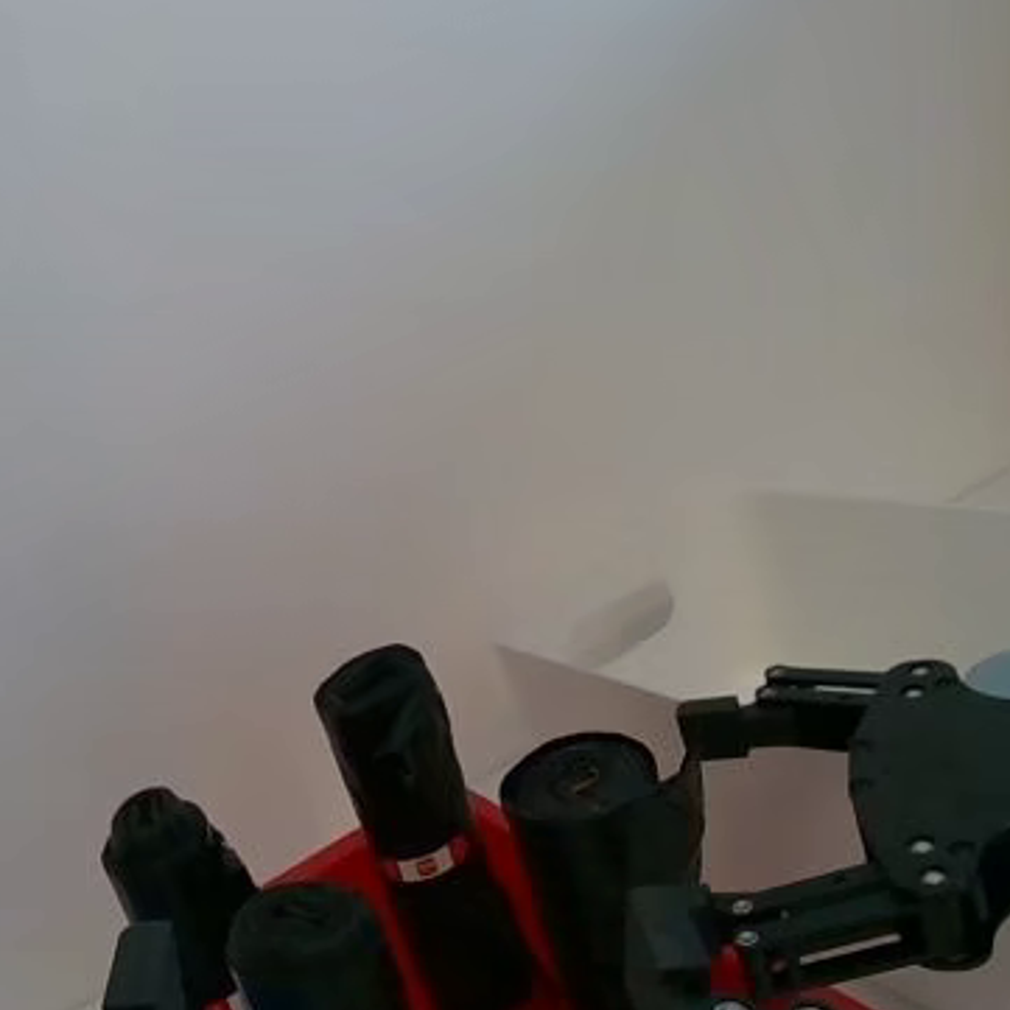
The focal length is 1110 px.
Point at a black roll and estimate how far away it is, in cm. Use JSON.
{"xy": [381, 706], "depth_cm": 39.2}
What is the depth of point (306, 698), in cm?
57.0
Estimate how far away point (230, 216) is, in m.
0.506
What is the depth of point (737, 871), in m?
0.443
